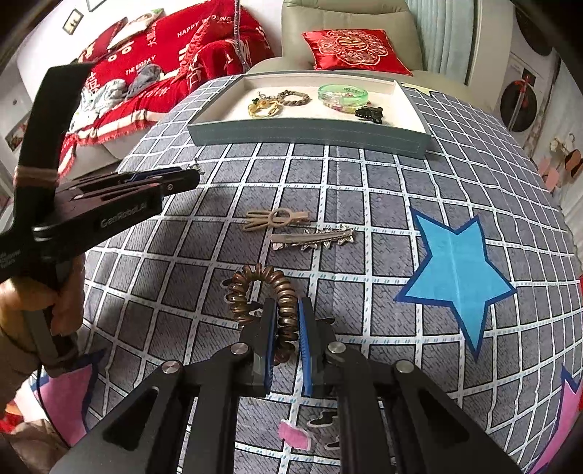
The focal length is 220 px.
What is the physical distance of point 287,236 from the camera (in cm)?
16.7

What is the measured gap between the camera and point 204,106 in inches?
10.20

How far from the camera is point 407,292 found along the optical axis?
0.141 meters

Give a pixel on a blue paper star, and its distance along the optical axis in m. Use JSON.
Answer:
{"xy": [455, 276], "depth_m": 0.140}

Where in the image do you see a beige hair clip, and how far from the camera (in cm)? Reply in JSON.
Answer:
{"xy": [278, 218], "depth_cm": 18.0}

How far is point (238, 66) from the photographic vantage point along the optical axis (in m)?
0.684

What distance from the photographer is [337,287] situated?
0.150 metres

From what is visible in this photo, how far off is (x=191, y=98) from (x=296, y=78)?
0.230m

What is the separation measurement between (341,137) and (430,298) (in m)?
0.182

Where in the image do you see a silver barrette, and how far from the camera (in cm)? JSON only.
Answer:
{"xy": [313, 239], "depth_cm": 16.5}

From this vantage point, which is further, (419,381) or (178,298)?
(178,298)

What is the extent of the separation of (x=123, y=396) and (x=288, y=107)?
1.283ft

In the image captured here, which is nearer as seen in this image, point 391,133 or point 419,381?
point 419,381

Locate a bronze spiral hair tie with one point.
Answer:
(262,291)

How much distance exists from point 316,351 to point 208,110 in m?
0.332

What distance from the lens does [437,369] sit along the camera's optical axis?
11.0cm

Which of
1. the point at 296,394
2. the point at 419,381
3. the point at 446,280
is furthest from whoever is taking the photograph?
the point at 446,280

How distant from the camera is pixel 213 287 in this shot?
16.0 centimetres

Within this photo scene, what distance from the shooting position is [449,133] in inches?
9.46

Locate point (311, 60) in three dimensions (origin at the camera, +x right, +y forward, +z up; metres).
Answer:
(0.128, 0.814, 0.933)

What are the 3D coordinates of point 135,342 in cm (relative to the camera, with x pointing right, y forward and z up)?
(-12.2, 14.1, -7.6)
